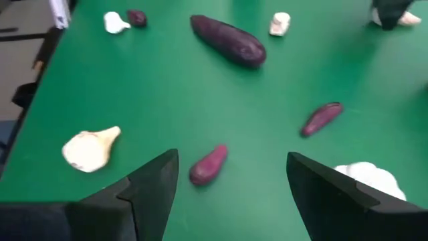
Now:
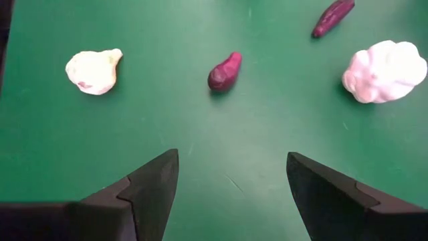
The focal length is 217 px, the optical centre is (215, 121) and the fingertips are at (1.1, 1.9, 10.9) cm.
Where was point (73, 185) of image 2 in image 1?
out of view
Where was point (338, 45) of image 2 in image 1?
[325, 146]
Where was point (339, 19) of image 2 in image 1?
[327, 122]
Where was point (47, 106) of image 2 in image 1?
[43, 175]
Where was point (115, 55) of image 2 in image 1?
[112, 135]
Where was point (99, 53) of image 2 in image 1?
[96, 136]
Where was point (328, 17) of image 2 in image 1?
[316, 120]
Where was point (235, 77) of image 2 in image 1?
[218, 170]
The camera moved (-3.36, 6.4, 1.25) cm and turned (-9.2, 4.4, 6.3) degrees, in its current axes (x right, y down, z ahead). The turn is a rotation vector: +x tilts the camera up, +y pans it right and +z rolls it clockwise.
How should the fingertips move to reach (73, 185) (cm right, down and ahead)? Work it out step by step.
In image 1: out of view, so can't triangulate
Depth by eye ≈ 20.7 cm
Right of the camera = (x - centre x) · depth / focal length = (73 - 215) · 20.7 / 217 = -13.5 cm
Down from the camera = (y - centre y) · depth / focal length = (185 - 121) · 20.7 / 217 = 6.1 cm
Offset = (right, down, depth) - fingertips = (-13.5, 6.1, 20.7) - (1.1, 1.9, 10.9) = (-14.6, 4.2, 9.8) cm
Between the fingers? no
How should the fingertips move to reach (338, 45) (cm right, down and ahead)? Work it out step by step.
In image 1: (325, 146)
Lens distortion: small
With the camera's turn undone = (325, 146) rotated by (9.2, -4.4, -6.3) degrees = (305, 100)
Disparity in y = 100 - 45 = 55 px
Pixels from centre = 100 - 121 = -21 px
Depth = (focal length · move down - pixels from centre · move ahead) / disparity = (217 · 6.4 - (-21) · 1.25) / 55 = (1388.8 - (-26.25)) / 55 = 1415.05 / 55 = 25.7 cm
Right of the camera ≈ 14.7 cm
Down from the camera ≈ -9.2 cm
Offset = (right, down, depth) - fingertips = (14.7, -9.2, 25.7) - (1.1, 1.9, 10.9) = (13.6, -11.1, 14.8) cm
Between the fingers? no
